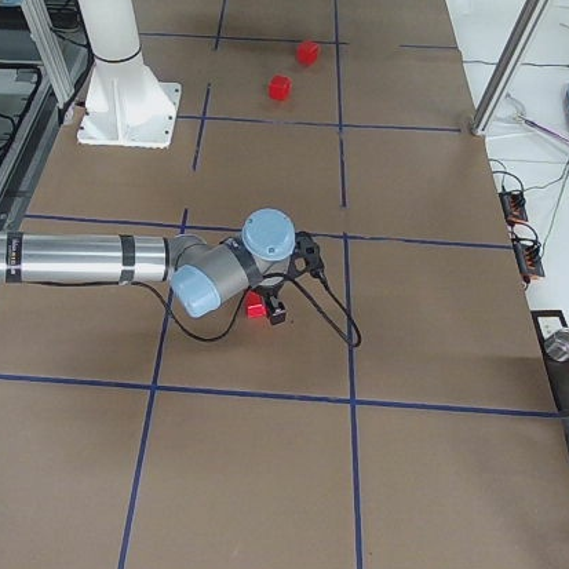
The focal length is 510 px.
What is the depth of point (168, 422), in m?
0.983
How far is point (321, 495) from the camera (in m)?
0.911
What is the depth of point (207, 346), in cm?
107.4
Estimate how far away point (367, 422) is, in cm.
98.3
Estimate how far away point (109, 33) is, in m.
1.212
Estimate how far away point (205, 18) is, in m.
1.780
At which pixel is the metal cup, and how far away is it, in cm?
(562, 345), 108.7 cm
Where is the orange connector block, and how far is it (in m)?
(513, 200), 1.387 m
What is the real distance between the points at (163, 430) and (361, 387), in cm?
40.1
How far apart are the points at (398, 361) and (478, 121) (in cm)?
76.8
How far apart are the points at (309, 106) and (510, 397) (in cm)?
93.8
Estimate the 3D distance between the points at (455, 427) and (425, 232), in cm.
47.1
